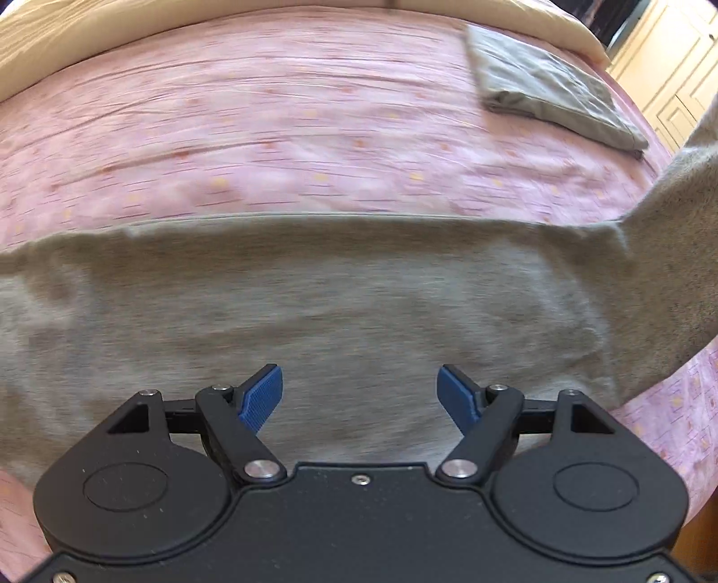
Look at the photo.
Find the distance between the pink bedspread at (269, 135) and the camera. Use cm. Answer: 27.2 cm
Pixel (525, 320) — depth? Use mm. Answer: 230 mm
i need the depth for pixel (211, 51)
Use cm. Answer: 32.7 cm
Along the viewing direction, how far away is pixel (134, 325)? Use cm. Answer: 18.9 cm
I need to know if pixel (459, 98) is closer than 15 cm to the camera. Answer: no
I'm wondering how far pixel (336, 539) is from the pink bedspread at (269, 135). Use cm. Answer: 30.4 cm
